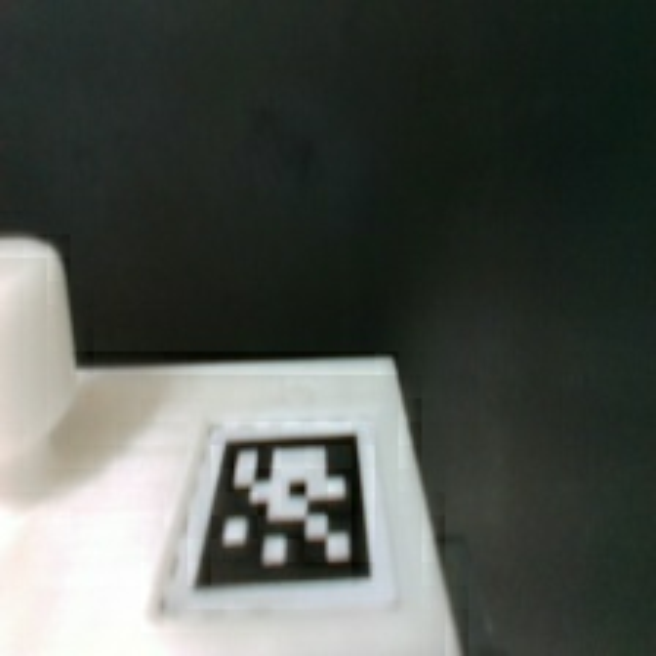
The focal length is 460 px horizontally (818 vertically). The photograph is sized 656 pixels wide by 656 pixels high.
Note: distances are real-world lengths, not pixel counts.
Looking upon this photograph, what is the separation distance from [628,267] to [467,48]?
47mm

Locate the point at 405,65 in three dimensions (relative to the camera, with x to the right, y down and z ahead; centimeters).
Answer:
(1.5, -2.9, 9.3)

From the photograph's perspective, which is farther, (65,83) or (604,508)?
(604,508)

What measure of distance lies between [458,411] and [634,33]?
0.057m

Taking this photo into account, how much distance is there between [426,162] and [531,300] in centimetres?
3.0

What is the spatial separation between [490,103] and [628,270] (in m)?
0.039

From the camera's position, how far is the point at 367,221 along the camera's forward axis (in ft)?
0.321

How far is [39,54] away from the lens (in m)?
0.089

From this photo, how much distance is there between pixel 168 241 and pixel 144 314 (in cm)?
1.0

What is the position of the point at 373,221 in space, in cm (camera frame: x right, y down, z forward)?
(0.9, -1.2, 9.8)

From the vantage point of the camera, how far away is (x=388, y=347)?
103 millimetres

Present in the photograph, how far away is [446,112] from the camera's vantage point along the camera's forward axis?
0.095m

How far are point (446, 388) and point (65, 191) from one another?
84mm

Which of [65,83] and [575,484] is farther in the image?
[575,484]

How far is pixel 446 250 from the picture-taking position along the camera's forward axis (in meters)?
0.100

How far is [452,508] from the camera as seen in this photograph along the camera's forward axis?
0.110 metres

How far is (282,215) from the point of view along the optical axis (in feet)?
0.317

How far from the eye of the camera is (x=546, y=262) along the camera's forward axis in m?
0.102

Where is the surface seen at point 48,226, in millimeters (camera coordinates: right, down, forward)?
(-58, -11, 94)

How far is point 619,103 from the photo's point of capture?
97mm
